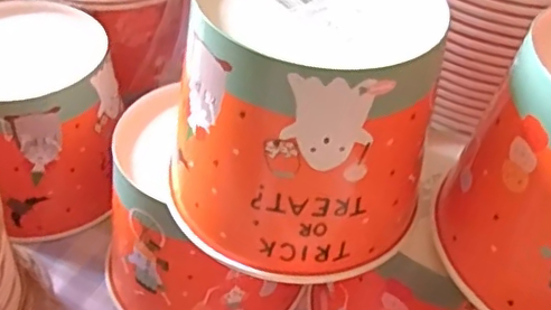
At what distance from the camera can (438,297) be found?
422 millimetres

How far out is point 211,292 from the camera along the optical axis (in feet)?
1.432

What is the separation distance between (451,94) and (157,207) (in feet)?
0.704

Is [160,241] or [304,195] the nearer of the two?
[304,195]

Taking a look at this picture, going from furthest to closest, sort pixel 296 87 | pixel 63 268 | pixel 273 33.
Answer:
pixel 63 268
pixel 273 33
pixel 296 87

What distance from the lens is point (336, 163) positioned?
0.307 metres

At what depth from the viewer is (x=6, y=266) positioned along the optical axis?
1.454ft

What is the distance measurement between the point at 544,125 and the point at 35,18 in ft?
1.466

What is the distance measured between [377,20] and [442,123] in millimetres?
150

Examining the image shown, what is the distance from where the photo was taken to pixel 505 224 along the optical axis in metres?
0.325

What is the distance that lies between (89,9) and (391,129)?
0.349 m

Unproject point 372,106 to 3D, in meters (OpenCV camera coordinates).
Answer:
(0.045, -0.022, 0.290)

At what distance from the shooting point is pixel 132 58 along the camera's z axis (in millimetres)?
584

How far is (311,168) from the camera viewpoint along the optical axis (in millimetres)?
308

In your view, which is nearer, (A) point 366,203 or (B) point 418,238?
(A) point 366,203

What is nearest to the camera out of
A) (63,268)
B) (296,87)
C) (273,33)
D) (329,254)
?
(296,87)

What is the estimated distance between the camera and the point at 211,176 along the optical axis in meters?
0.337

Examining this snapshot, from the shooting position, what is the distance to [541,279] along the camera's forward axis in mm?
316

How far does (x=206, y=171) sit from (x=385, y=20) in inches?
4.87

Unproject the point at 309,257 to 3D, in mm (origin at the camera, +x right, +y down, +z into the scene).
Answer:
(19, 56, 346)

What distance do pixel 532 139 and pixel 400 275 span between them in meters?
0.156

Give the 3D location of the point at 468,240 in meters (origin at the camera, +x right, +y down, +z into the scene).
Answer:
(0.109, 0.048, 0.352)

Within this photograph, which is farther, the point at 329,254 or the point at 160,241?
the point at 160,241
